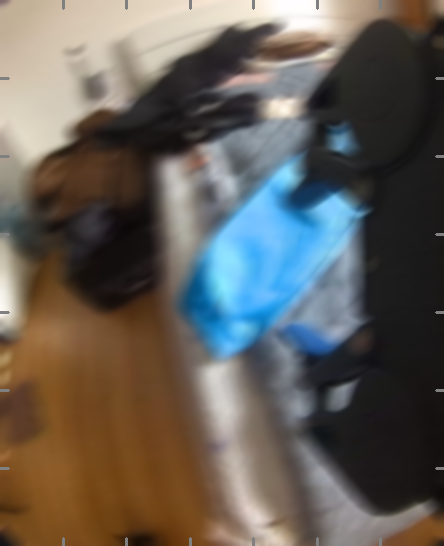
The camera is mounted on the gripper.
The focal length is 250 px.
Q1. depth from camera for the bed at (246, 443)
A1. 225 mm.

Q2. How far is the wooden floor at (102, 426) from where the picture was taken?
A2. 682 mm.

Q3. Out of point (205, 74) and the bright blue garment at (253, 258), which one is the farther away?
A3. Point (205, 74).

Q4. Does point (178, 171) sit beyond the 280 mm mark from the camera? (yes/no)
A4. Yes.

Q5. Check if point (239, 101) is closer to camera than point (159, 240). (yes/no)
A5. Yes.

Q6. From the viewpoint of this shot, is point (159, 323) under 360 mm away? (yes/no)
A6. No.

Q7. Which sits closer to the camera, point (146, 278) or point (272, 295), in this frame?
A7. Point (272, 295).

